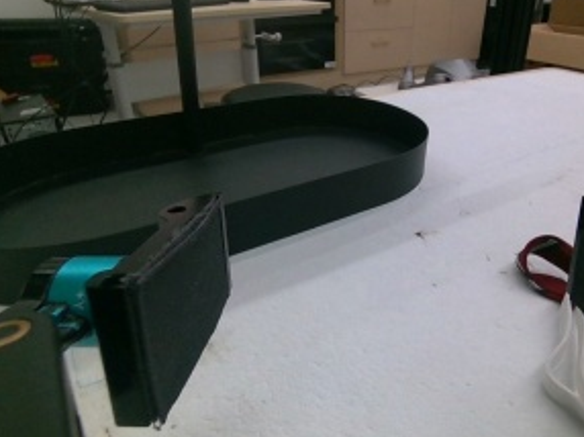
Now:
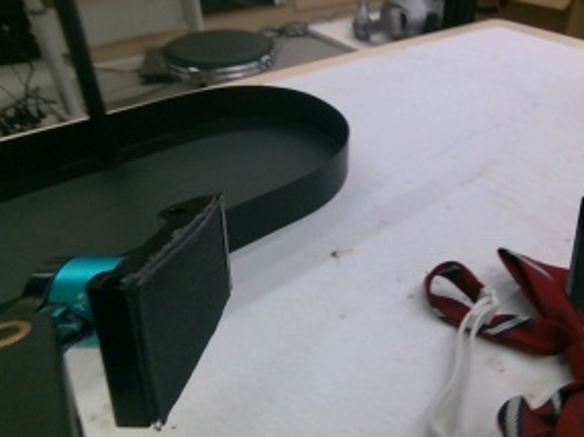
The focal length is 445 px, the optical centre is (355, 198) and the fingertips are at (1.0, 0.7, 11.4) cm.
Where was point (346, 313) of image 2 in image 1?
[437, 282]
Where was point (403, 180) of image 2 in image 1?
[481, 180]
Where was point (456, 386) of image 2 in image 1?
[566, 352]
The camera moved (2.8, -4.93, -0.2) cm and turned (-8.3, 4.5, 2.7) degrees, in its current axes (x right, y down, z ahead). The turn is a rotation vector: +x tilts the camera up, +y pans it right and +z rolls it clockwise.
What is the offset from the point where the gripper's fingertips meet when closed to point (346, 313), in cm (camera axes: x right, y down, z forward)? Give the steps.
In image 1: (437, 282)
Lens distortion: small
Without the rotation = (437, 282) rotated by (8.3, -4.5, -2.7) degrees = (403, 213)
Disparity in y = 213 - 313 = -100 px
Pixels from centre = 213 - 198 = 15 px
Depth = (focal length · move down - pixels from centre · move ahead) / disparity = (445 · (-4.93) - 15 · (-0.2)) / (-100) = (-2193.85 - (-3)) / (-100) = -2190.85 / (-100) = 21.9 cm
Right of the camera = (x - centre x) · depth / focal length = (346 - 355) · 21.9 / 445 = -0.4 cm
Down from the camera = (y - centre y) · depth / focal length = (313 - 198) · 21.9 / 445 = 5.7 cm
From the fingertips = (right, down, depth) - fingertips = (-0.4, 5.7, 21.9) - (1.0, 0.7, 11.4) = (-1.4, 5.0, 10.5) cm
Is that point where the fingertips would close? no
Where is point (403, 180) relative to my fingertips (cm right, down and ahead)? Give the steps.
In image 1: (481, 180)
Lens distortion: small
Without the rotation = (481, 180) rotated by (8.3, -4.5, -2.7) degrees = (443, 110)
Disparity in y = 110 - 180 = -70 px
Pixels from centre = 110 - 198 = -88 px
Depth = (focal length · move down - pixels from centre · move ahead) / disparity = (445 · (-4.93) - (-88) · (-0.2)) / (-70) = (-2193.85 - 17.6) / (-70) = -2211.45 / (-70) = 31.6 cm
Right of the camera = (x - centre x) · depth / focal length = (403 - 355) · 31.6 / 445 = 3.4 cm
Down from the camera = (y - centre y) · depth / focal length = (180 - 198) · 31.6 / 445 = -1.3 cm
From the fingertips = (right, down, depth) - fingertips = (3.4, -1.3, 31.6) - (1.0, 0.7, 11.4) = (2.4, -2.0, 20.2) cm
Is that point where the fingertips would close? no
